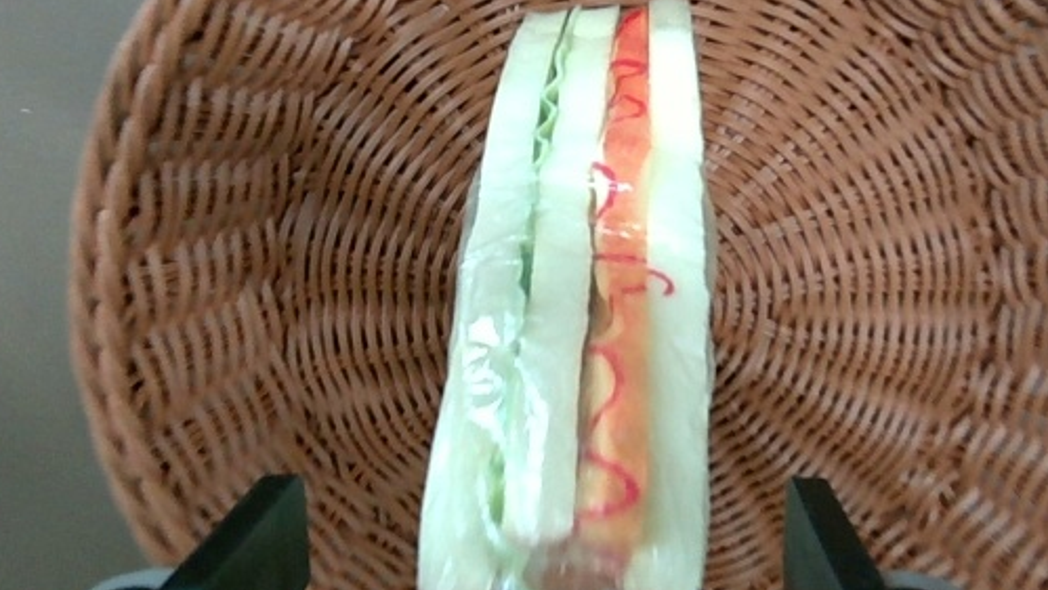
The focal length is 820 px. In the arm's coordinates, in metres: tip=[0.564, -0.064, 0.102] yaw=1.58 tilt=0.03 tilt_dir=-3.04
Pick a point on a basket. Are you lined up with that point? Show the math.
Basket: pixel (944, 32)
Spot straight below the gripper: (552, 489)
Gap right in the picture ≈ 0.106 m
Gap up in the picture ≈ 0.096 m
Picture right, in the arm's axes = (cos(yaw), sin(yaw)) = (cos(1.58), sin(1.58)) = (-0.009, 1.000)
Picture up, in the arm's axes = (-sin(yaw), cos(yaw)) = (-1.000, -0.009)
Move = gap right × picture right + gap up × picture up = 0.106 × (-0.009, 1.000) + 0.096 × (-1.000, -0.009) = (-0.097, 0.105) m
Goal = tip + move = (0.564, -0.064) + (-0.097, 0.105) = (0.467, 0.041) m
Length of the move = √((-0.097)² + 0.105²) = 0.143 m
Lined up (within 0.02 m)? 0.143 ≥ 0.02, so no
